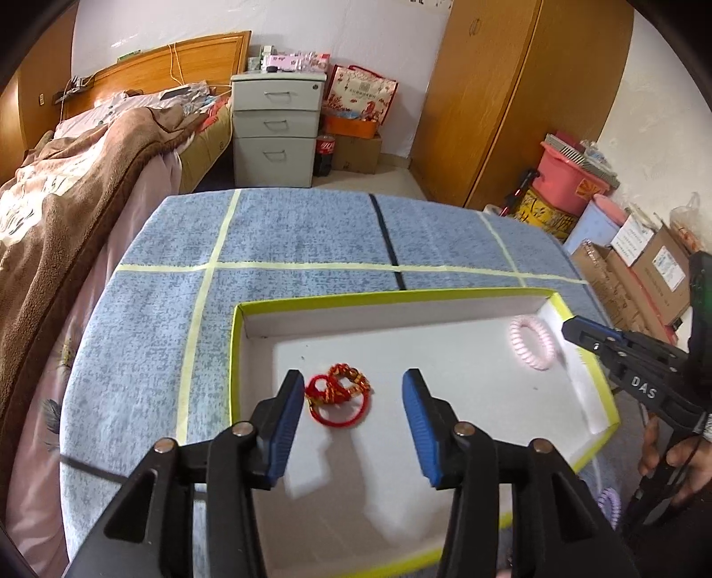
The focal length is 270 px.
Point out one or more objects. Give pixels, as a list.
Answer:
- pink spiral hair tie (531, 342)
- purple spiral tie (607, 500)

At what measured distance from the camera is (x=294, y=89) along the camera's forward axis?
2.724 ft

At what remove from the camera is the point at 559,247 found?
13.59 inches

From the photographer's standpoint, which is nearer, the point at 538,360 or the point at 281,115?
the point at 538,360

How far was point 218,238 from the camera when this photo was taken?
0.732 ft

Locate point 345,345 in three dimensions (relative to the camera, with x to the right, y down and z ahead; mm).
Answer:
(-4, 26, 178)

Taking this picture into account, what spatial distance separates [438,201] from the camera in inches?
48.98

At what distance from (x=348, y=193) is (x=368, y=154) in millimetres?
1286

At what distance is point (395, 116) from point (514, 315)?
5.323 ft

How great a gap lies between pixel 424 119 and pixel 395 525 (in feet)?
5.688

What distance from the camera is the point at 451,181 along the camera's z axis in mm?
1080

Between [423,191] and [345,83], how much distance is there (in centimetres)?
75.0

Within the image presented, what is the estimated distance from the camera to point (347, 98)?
3.689ft

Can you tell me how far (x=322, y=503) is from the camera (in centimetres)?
11.5

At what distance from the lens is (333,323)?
176 mm

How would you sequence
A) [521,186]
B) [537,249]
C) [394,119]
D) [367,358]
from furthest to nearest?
[394,119]
[521,186]
[537,249]
[367,358]

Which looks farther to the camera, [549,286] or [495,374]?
[549,286]

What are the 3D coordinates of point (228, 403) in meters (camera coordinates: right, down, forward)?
(-0.072, 0.056, 0.140)
